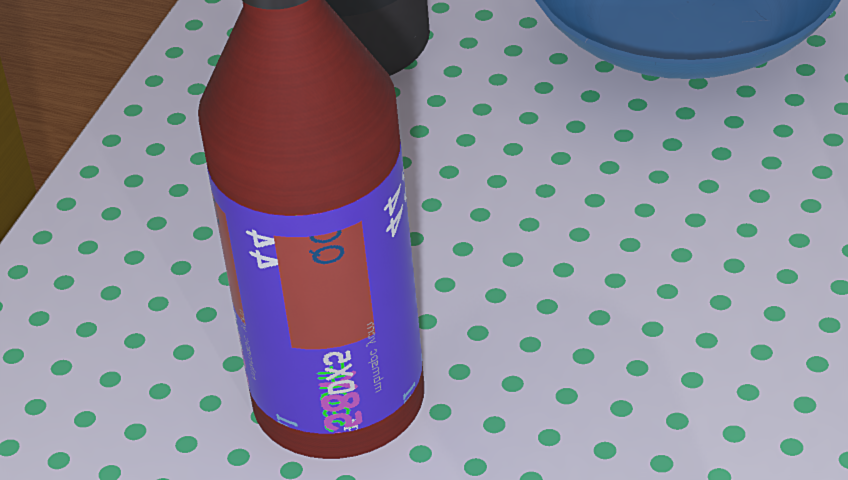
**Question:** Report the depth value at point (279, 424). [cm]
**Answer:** 77.4

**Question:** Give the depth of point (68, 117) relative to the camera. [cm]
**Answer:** 201.0

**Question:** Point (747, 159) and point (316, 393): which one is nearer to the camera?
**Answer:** point (316, 393)

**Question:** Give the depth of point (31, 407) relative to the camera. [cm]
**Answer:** 80.8

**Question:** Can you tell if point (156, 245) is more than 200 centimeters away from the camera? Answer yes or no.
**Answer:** No.

